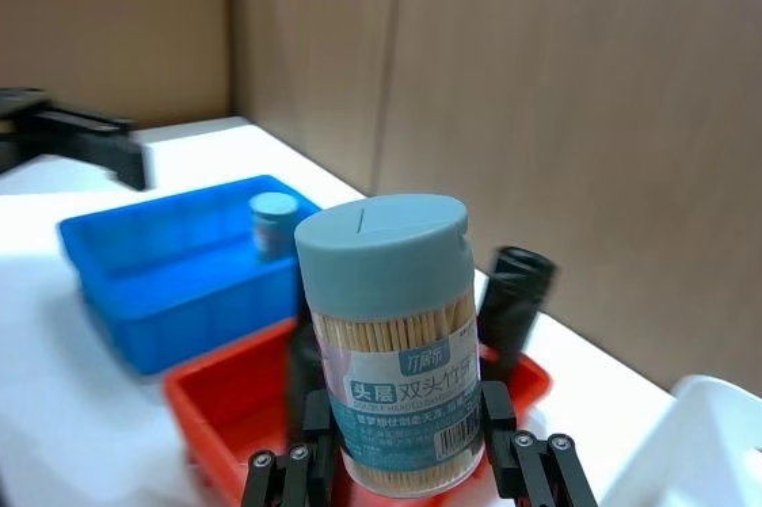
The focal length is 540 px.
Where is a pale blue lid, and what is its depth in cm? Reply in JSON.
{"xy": [381, 258], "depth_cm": 12.1}
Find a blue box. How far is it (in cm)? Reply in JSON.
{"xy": [176, 285], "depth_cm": 55.9}
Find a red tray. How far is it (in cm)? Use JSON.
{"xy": [225, 395], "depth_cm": 40.3}
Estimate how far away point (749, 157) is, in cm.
41.7
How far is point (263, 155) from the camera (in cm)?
86.0
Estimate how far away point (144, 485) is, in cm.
37.4
